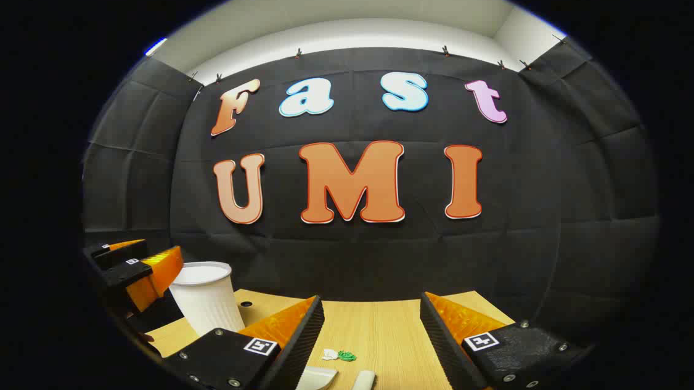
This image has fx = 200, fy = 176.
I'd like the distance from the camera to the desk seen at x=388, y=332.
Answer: About 0.410 m
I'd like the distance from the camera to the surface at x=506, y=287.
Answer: About 0.510 m
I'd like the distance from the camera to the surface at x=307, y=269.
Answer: About 0.632 m
